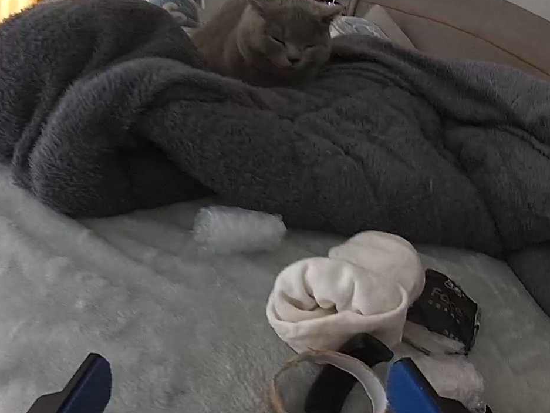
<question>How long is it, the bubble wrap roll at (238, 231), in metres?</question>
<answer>0.066 metres.</answer>
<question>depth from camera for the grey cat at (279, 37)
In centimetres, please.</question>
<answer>32.9 centimetres.</answer>
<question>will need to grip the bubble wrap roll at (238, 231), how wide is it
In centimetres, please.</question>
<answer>3.1 centimetres.</answer>
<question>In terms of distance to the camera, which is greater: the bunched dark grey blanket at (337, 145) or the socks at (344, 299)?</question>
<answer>The bunched dark grey blanket.</answer>
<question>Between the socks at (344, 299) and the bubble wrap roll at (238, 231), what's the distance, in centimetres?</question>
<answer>9.6 centimetres.</answer>
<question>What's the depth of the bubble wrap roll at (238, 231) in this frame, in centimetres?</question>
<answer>24.3 centimetres.</answer>
